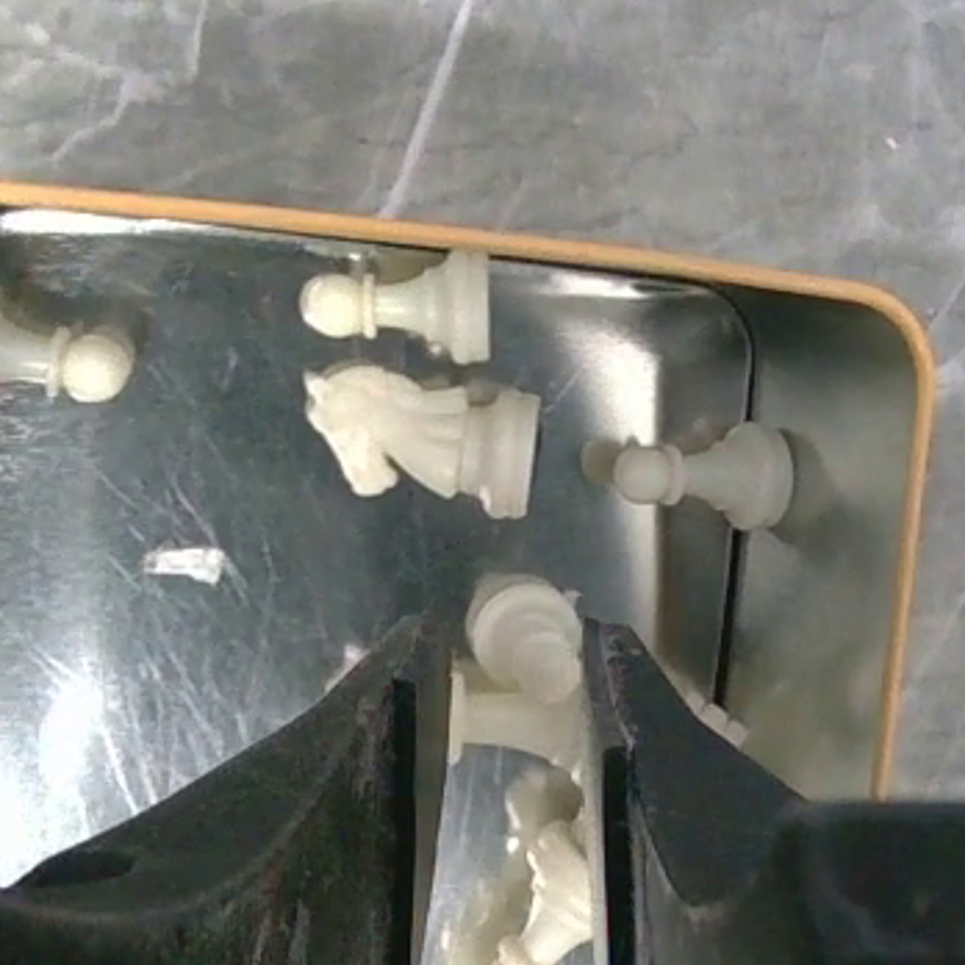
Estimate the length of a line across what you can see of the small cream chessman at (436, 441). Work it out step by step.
Physical span ≈ 3.1 cm
Edge pixels: (310, 420), (534, 458)
Apparent span = sqrt((534 - 310)^2 + (458 - 420)^2) = 227 px
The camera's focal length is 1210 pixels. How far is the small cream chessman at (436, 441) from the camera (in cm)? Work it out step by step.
Distance = focal length * physical span / apparent span = 1210 * 3.1 / 227 = 16.5 cm
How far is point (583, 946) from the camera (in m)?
0.193
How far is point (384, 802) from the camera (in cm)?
11.6
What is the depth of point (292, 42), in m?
0.162
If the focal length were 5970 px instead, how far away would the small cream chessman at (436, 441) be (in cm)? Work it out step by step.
Distance = focal length * physical span / apparent span = 5970 * 3.1 / 227 = 81.5 cm
